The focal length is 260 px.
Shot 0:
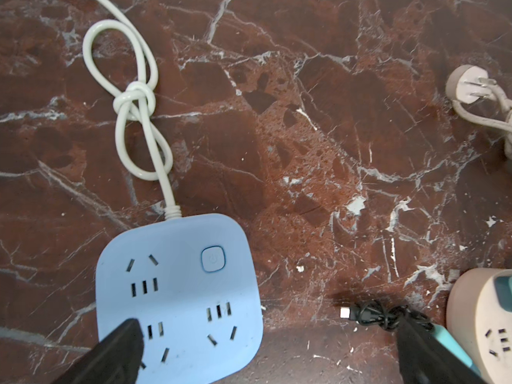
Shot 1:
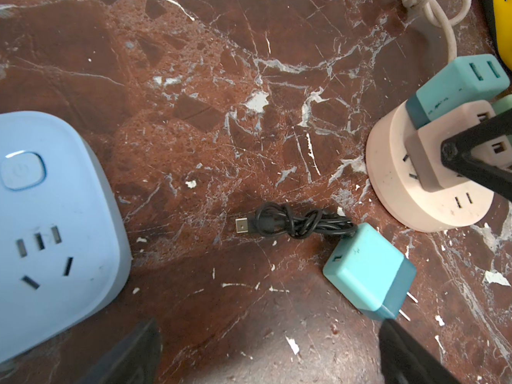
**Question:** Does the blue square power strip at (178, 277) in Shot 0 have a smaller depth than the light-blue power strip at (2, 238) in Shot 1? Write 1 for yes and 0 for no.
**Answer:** 0

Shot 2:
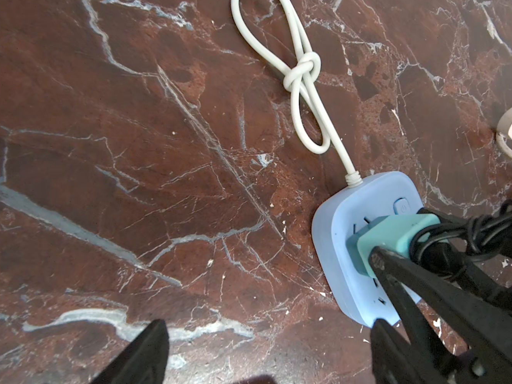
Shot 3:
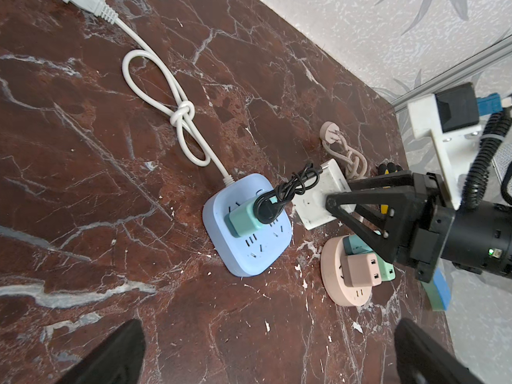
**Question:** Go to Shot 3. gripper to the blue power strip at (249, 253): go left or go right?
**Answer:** left

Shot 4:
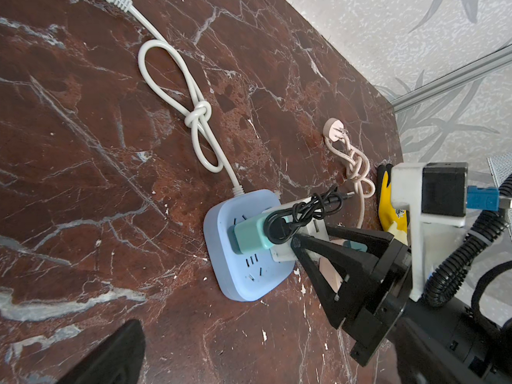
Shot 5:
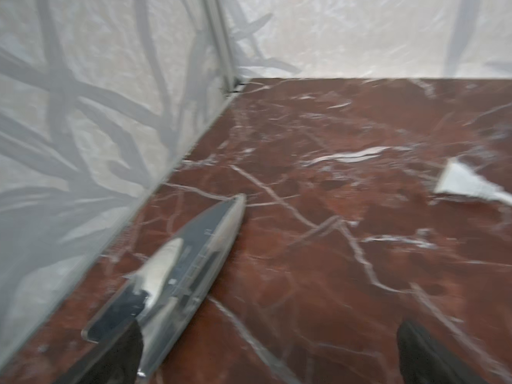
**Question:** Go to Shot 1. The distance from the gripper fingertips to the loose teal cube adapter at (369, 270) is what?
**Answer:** 88 mm

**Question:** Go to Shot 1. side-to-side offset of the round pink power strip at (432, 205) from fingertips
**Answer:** 116 mm right

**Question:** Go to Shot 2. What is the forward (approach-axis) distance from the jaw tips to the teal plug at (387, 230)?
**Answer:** 69 mm

